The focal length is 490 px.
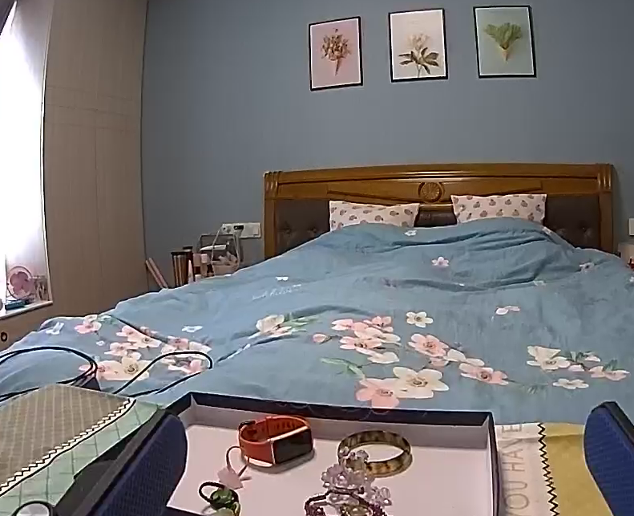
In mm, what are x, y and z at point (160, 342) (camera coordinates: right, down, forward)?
(-382, 199, 1142)

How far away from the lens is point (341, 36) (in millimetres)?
2531

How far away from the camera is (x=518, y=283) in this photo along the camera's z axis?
1558 millimetres

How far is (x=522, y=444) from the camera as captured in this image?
38.6cm

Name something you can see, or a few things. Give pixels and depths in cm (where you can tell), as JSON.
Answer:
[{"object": "gold bangle", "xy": [374, 452]}, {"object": "orange watch", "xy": [278, 440], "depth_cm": 39.0}, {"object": "blue floral bed", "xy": [421, 315], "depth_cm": 108.8}]

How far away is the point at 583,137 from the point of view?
2145 mm

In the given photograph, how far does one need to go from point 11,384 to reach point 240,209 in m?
2.097

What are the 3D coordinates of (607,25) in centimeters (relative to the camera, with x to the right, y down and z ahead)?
(145.2, -123.2, 201.0)

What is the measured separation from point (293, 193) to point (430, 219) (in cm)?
75.9

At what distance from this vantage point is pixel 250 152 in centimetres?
280.1

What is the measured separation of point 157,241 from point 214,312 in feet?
6.347

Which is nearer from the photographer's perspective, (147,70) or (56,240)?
(56,240)

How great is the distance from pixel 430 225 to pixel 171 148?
67.55 inches

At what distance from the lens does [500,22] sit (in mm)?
2217

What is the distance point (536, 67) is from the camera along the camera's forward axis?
218.4 centimetres

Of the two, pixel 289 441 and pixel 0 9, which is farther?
pixel 0 9

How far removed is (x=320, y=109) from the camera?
2.623 metres

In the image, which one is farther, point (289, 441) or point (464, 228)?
point (464, 228)
